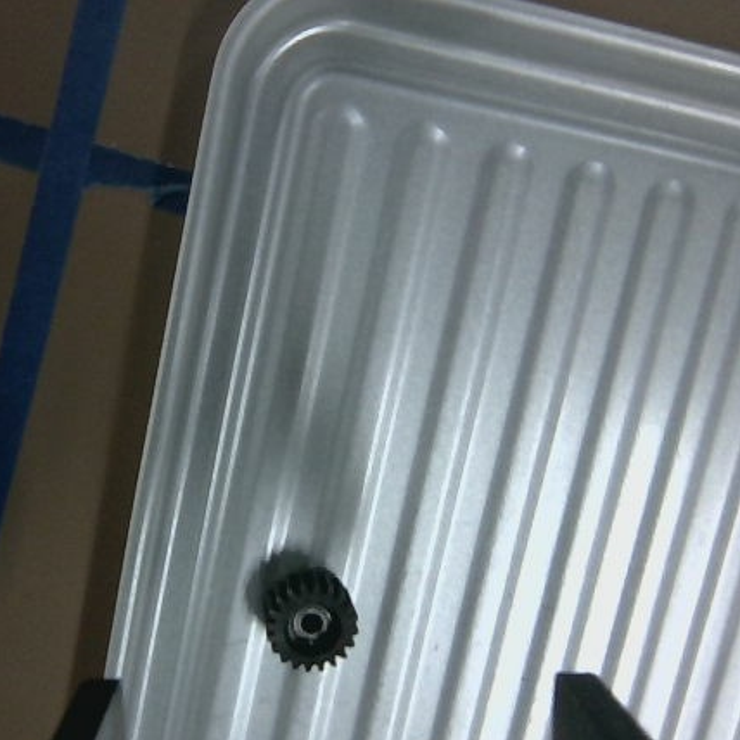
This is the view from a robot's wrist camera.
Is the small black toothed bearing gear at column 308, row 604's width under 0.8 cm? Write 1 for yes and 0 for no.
0
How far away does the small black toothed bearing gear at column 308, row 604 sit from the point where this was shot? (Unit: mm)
It's roughly 182 mm from the lens.
